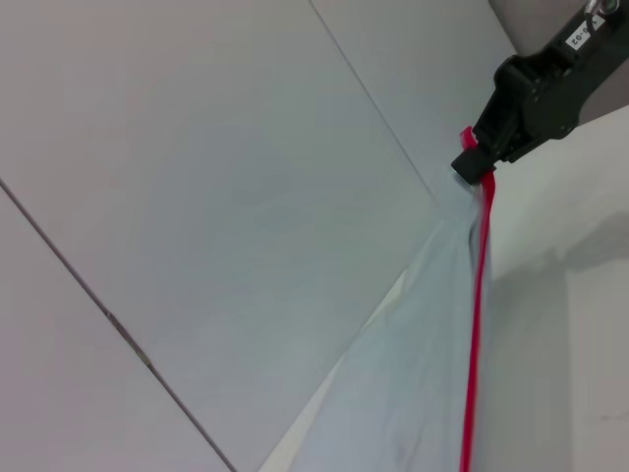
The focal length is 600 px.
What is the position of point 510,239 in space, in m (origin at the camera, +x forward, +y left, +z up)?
(0.522, -0.176, -0.001)

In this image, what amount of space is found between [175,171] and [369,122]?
240 millimetres

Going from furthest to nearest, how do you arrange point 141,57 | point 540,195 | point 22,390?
point 540,195 → point 141,57 → point 22,390

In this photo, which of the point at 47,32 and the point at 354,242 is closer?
the point at 47,32

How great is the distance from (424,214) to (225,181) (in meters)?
0.252

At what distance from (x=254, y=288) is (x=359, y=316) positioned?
11.9 cm

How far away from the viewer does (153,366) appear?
1.344 ft

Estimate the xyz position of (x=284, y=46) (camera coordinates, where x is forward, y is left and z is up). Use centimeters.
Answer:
(55.5, 2.2, 17.7)

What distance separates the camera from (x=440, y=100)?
27.97 inches

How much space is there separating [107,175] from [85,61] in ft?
0.269

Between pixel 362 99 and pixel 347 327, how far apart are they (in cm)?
23.7

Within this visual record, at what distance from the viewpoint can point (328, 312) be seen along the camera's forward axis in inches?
20.64

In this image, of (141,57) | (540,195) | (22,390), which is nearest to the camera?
(22,390)

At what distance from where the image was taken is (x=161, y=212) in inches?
17.18

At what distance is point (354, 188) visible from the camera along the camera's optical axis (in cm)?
58.0

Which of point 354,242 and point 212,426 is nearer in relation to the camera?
point 212,426

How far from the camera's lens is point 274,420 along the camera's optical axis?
464 mm

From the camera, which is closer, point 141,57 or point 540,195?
point 141,57

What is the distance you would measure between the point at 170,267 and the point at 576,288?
278 millimetres

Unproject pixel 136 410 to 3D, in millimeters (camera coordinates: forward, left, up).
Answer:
(396, 113, -113)

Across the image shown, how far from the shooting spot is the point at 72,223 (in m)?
0.392

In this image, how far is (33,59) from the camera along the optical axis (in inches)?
15.60

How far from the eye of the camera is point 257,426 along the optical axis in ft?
1.488
